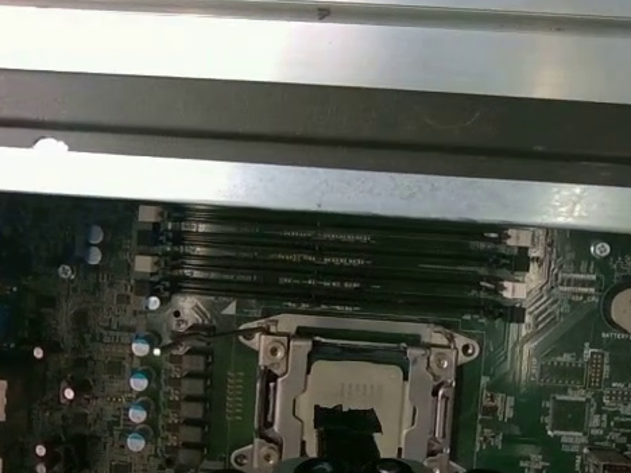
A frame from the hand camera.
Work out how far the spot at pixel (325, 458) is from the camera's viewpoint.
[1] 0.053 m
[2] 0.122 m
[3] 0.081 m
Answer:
[2] 0.122 m
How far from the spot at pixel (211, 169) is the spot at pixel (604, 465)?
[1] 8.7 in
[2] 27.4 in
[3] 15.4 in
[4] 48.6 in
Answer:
[1] 8.7 in
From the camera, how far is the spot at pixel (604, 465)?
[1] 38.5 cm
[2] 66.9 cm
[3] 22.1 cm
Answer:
[3] 22.1 cm
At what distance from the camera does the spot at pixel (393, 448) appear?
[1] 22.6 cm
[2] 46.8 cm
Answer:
[1] 22.6 cm
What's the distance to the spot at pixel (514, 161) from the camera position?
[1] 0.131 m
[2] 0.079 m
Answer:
[2] 0.079 m
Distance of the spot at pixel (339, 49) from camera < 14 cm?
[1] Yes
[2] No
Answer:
[2] No
